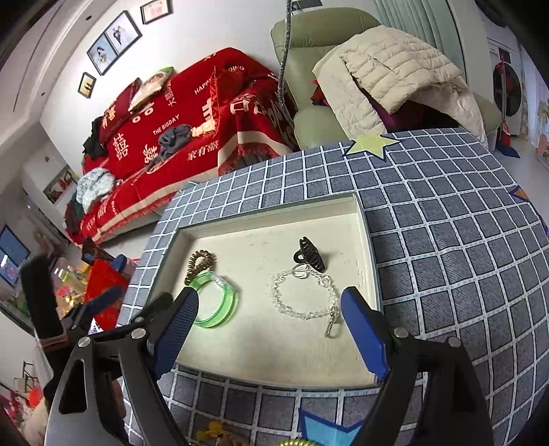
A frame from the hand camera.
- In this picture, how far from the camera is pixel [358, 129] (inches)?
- 20.1 inches
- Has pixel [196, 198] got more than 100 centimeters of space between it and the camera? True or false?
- false
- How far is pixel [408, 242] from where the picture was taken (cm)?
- 20.6 centimeters
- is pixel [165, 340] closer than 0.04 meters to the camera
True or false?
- false
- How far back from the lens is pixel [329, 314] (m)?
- 0.195 meters
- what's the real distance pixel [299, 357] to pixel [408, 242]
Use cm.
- 17.4 centimeters
